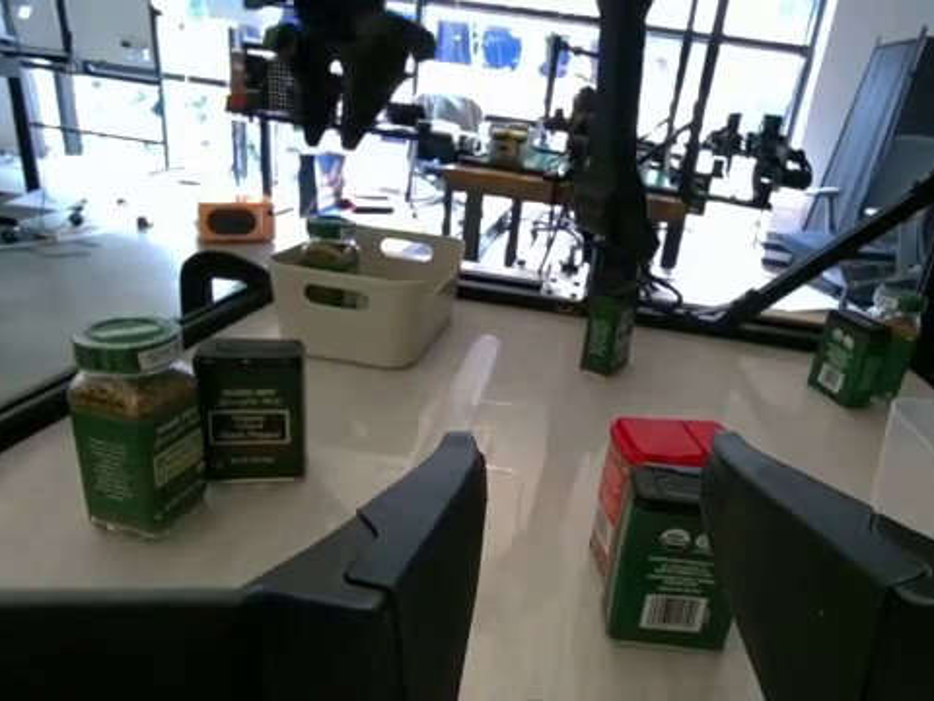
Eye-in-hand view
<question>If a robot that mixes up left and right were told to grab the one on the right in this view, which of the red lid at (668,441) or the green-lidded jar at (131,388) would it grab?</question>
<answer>The green-lidded jar.</answer>
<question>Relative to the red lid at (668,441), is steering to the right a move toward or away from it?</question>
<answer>Toward.</answer>
